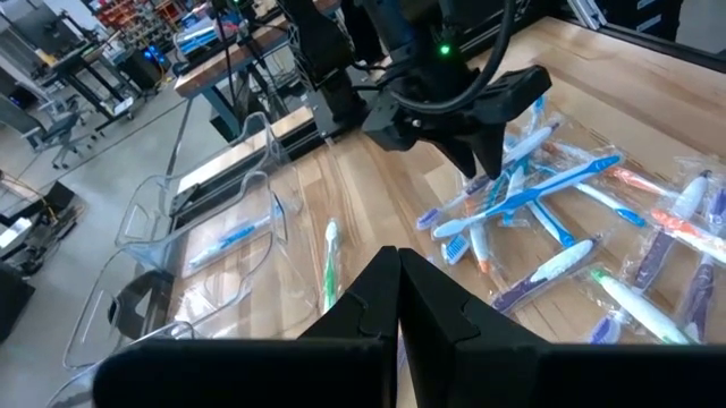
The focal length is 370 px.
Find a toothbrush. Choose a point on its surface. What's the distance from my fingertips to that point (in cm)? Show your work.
Where the fingertips would meet: at (399, 271), depth ≈ 11.0 cm
Toothbrush: at (585, 170), depth ≈ 34.7 cm
Ahead = object depth - fingertip depth = 34.7 - 11.0 = 23.7 cm
Right of the fingertips ≈ 19.9 cm
Down from the fingertips ≈ -5.4 cm
Distance = √(ahead² + right² + down²) = √(23.7² + 19.9² + (-5.4)²) = 31.4 cm
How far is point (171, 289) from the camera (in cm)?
55.1
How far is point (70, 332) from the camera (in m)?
2.293
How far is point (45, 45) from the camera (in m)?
4.504
